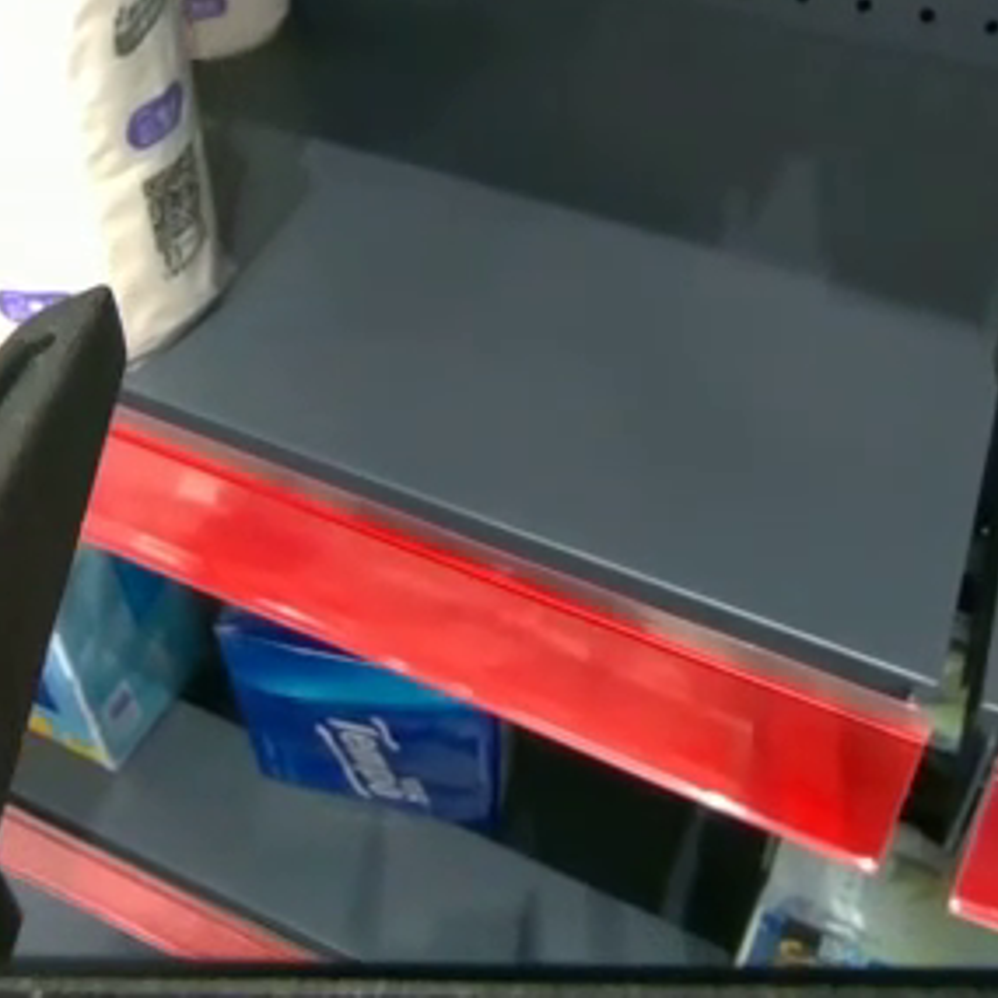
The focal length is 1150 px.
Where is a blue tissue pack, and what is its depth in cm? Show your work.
Position in the image: (358, 733)
Opposite edges: (231, 683), (498, 790)
Size in pixels = √((498 - 231)² + (790 - 683)²) = 288 px
Physical size ≈ 14.2 cm
Distance = focal length · physical size / size in pixels = 1150 · 14.2 / 288 = 56.7 cm
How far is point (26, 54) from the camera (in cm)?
27.7
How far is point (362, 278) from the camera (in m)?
0.373
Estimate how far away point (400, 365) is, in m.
0.345
